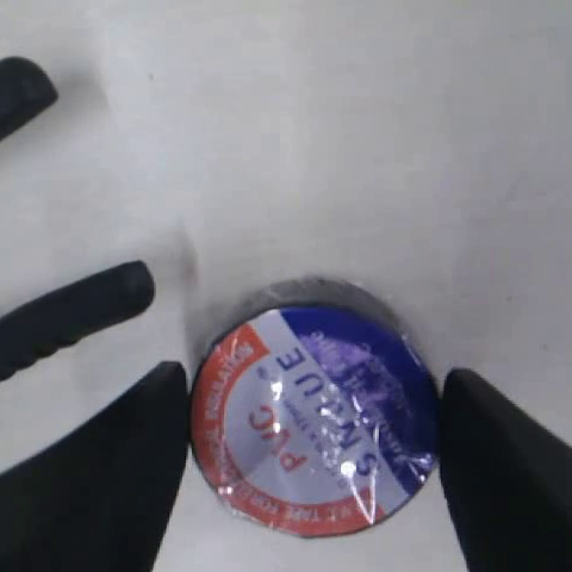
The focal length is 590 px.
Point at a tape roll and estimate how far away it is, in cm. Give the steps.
Location: (314, 416)
Opposite edges: (315, 279), (315, 535)
Apparent size = 535 − 279 = 256 px
True size ≈ 5.3 cm
Depth = focal length × true size ÷ apparent size = 590 × 5.3 ÷ 256 = 12.2 cm
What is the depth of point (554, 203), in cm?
12.3
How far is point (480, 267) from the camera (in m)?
0.13
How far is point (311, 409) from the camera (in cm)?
12.0
